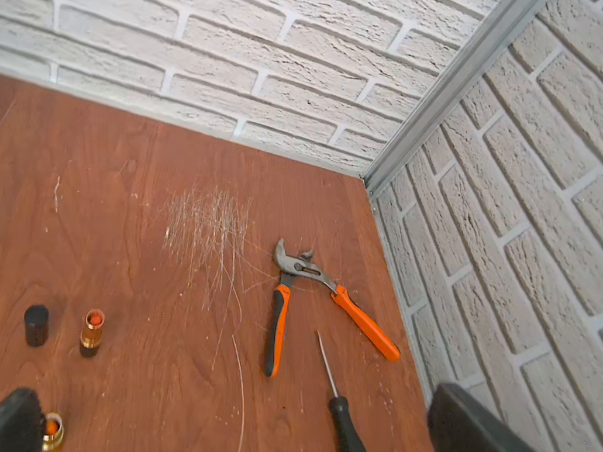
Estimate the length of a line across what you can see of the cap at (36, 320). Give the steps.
True size ≈ 4.2 cm
Edge pixels: (36, 304), (36, 347)
Size in the image = 347 - 304 = 43 px
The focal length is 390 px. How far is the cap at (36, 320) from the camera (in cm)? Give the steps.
Distance = focal length · true size / size in the image = 390 · 4.2 / 43 = 38.1 cm
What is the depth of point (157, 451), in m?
0.370
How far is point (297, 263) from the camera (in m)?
0.547
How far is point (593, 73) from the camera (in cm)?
39.2
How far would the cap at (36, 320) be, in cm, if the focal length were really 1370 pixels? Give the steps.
Distance = focal length · true size / size in the image = 1370 · 4.2 / 43 = 133.8 cm
